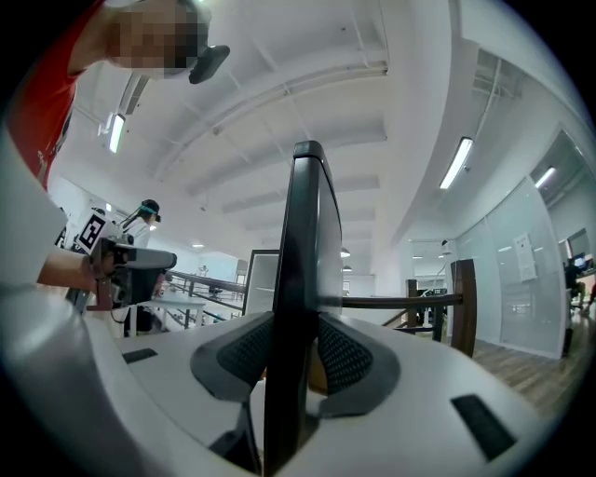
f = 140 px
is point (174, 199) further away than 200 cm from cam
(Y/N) Y.
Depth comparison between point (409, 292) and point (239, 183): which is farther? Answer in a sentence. I think point (239, 183).
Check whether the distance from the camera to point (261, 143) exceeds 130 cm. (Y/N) Y.
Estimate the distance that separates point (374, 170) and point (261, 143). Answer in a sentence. My estimate is 276 cm.
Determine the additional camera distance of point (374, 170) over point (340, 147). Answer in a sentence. I'd say 68 cm.
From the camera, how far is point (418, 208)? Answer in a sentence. The camera is 165 cm from point (418, 208).
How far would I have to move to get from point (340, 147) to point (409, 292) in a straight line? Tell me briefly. Estimated: 285 cm.
